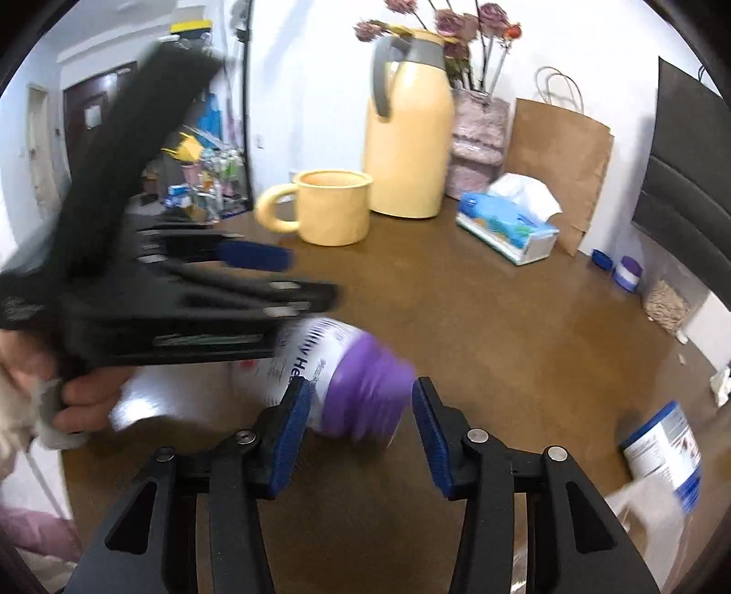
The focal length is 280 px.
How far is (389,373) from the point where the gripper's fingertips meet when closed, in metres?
0.014

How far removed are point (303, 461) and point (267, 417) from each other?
78mm

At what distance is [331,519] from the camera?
4.69 inches

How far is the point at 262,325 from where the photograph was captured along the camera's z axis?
0.298 ft

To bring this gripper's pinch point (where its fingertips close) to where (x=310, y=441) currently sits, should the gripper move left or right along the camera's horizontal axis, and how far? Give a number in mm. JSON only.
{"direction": "left", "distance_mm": 32}

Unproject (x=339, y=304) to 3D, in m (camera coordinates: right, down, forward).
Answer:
(-0.020, -0.005, 0.252)

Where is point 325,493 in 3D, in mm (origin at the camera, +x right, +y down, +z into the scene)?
(-20, 101, 131)

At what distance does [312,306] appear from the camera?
5.93 inches

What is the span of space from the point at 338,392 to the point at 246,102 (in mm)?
842

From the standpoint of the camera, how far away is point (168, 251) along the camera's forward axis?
0.410 feet

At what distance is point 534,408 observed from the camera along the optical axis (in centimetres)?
17.6

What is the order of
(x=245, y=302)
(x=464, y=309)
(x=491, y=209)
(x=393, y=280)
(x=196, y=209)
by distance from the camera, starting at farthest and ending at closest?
(x=196, y=209) → (x=491, y=209) → (x=393, y=280) → (x=464, y=309) → (x=245, y=302)

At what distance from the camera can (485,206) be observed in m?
0.361

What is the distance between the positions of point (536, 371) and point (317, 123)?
1079 millimetres

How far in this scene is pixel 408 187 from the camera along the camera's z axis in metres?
0.381

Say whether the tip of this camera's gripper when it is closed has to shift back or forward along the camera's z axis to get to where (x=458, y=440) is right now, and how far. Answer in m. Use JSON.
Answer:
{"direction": "back", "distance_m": 0.053}

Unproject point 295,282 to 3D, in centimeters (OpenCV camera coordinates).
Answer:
(-3.3, -1.4, 13.9)

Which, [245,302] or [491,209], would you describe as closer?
[245,302]

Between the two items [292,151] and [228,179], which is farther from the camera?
[228,179]

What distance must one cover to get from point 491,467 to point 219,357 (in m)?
0.090

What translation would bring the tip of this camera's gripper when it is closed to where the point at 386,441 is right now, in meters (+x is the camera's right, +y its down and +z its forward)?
(0.014, 0.043, 0.028)

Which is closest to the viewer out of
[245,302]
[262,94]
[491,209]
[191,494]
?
[191,494]

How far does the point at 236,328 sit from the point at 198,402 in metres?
0.124

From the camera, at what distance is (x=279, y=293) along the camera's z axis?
0.121 meters

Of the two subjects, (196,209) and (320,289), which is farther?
(196,209)

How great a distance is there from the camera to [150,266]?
0.083m

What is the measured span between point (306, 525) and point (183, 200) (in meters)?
2.593
